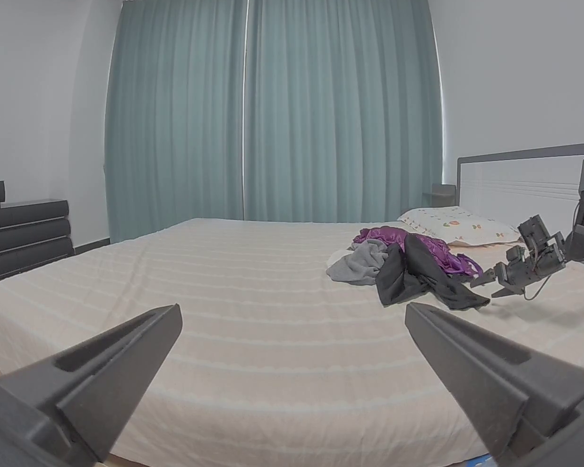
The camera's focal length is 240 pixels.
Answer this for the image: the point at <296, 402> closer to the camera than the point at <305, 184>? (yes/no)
yes
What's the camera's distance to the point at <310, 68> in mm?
approx. 1717 mm
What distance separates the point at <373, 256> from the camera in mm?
approx. 748 mm
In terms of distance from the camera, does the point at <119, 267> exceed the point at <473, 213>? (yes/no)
no
